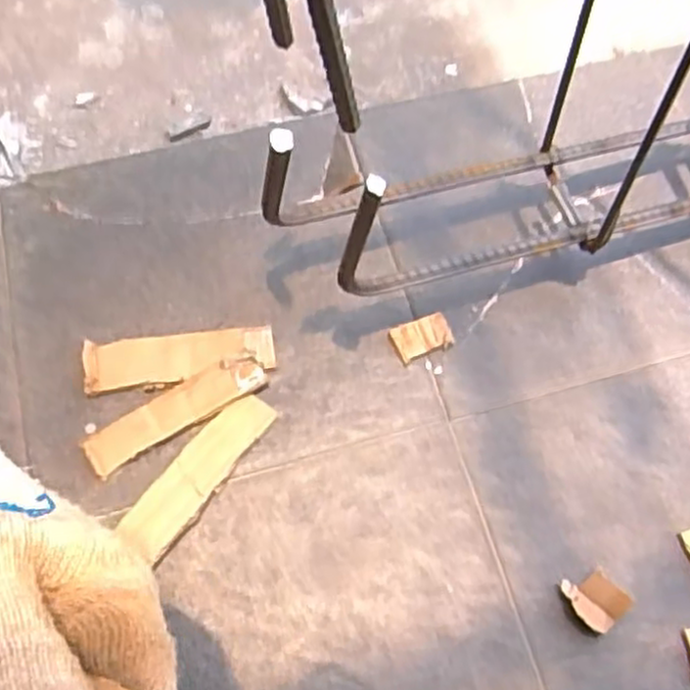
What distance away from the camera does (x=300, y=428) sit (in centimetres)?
54.4

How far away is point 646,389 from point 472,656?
23.4cm

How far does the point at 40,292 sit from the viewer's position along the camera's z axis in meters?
0.60

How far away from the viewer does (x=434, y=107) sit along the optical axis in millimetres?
666

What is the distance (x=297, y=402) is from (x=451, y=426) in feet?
0.38

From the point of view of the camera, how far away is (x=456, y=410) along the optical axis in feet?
1.80

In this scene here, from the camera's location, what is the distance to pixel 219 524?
0.52 m

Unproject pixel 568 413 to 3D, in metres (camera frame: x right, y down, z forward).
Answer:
(0.165, 0.051, 0.542)

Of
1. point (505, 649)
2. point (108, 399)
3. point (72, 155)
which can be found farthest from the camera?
point (72, 155)

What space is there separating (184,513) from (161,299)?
17.7 cm

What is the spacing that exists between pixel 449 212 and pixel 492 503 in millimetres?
240

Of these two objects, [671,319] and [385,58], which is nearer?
[671,319]

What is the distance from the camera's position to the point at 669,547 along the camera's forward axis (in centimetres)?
49.6

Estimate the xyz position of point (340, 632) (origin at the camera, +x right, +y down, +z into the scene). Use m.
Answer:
(-0.003, 0.190, 0.488)

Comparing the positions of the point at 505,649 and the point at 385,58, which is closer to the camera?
the point at 505,649

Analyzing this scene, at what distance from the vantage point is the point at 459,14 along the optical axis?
0.75 m

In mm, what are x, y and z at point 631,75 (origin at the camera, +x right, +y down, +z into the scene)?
(267, -251, 687)

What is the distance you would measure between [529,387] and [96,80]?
1.614 ft

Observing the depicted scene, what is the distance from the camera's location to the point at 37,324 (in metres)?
0.60

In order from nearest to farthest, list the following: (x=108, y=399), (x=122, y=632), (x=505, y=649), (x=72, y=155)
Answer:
(x=122, y=632)
(x=505, y=649)
(x=108, y=399)
(x=72, y=155)

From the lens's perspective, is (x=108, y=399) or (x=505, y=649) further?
(x=108, y=399)

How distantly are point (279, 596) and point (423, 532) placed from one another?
0.10 meters

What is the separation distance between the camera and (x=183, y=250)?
613 millimetres
